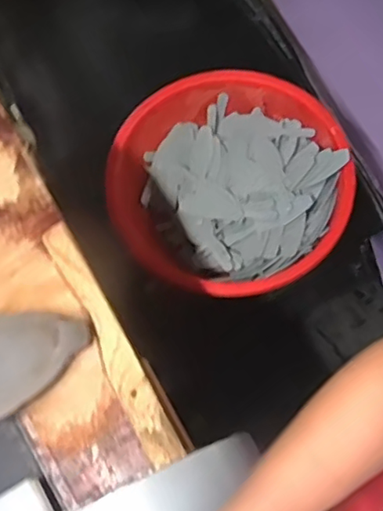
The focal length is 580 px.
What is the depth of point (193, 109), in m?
0.979
